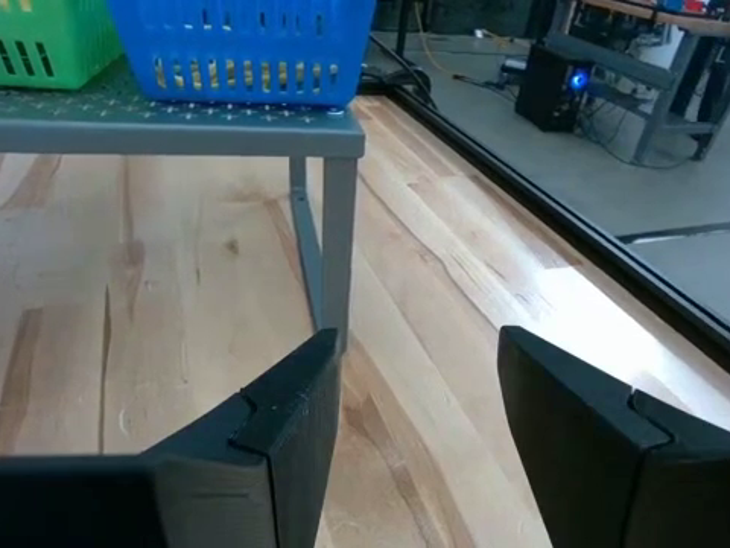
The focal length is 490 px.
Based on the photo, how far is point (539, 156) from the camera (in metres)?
2.978

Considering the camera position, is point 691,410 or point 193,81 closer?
point 193,81

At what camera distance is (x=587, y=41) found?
3325mm

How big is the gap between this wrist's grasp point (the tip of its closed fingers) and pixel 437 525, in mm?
139

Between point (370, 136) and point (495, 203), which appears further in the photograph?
point (370, 136)

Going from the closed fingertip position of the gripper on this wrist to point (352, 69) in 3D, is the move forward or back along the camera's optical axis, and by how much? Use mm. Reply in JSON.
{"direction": "forward", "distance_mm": 100}

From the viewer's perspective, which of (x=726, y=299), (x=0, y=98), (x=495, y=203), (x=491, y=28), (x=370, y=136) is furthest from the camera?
(x=491, y=28)

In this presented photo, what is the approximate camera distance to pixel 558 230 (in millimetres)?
438

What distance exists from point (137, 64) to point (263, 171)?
0.278m

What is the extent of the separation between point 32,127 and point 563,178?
2876mm

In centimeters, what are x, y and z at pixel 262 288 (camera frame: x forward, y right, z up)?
(33.3, -6.8, -0.9)

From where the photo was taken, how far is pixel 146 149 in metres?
0.198

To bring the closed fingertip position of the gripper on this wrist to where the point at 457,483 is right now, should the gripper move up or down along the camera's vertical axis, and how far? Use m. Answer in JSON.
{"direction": "down", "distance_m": 0.080}

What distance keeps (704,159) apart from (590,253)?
3581 mm

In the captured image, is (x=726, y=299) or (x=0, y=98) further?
(x=726, y=299)

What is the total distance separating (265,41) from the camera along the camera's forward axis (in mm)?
199

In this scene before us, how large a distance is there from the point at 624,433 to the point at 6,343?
0.312 metres

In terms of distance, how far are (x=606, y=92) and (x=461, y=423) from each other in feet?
11.660

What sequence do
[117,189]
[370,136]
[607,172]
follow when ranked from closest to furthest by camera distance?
[117,189], [370,136], [607,172]

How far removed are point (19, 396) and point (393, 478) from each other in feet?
0.610

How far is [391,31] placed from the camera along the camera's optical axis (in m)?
5.018

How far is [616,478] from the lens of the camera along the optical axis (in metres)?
0.063

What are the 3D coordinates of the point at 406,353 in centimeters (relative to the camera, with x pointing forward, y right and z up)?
(29.7, 2.5, -4.8)

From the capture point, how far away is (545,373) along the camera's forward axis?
83 millimetres

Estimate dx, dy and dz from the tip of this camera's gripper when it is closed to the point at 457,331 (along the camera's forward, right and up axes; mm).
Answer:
(209, 45, -19)

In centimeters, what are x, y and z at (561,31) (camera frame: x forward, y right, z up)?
(338.4, 138.0, 169.8)

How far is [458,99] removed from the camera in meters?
3.717
